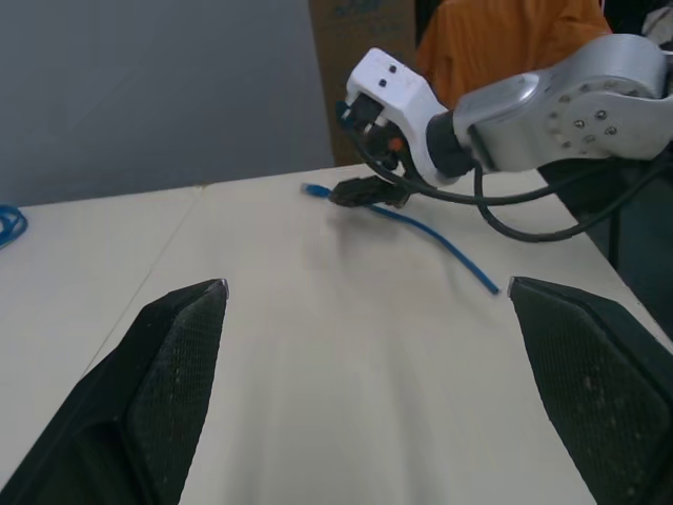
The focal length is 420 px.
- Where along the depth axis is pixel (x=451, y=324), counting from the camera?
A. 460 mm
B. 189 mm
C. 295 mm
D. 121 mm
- C
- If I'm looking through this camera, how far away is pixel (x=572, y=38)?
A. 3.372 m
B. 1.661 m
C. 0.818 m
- C
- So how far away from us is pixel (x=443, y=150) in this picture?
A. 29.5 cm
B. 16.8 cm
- A
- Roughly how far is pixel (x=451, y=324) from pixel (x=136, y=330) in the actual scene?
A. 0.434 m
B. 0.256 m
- B
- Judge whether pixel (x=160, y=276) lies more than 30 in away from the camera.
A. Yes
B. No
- B
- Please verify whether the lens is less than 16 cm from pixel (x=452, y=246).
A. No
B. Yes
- A
